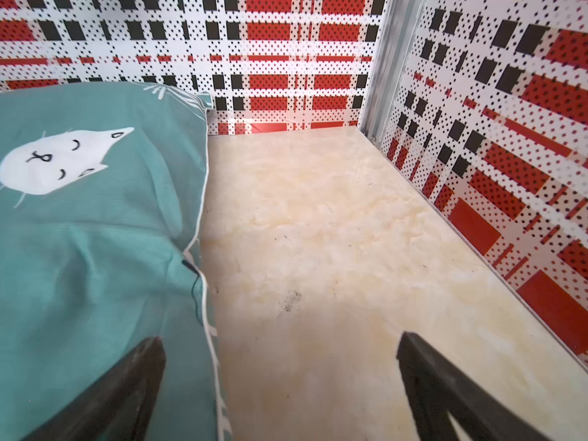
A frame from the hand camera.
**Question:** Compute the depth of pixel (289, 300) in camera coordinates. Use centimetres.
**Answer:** 22.1 centimetres

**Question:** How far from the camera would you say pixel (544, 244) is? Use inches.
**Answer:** 10.7 inches

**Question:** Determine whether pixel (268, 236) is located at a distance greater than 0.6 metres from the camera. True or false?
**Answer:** false

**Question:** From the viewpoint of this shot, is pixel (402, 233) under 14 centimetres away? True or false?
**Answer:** false

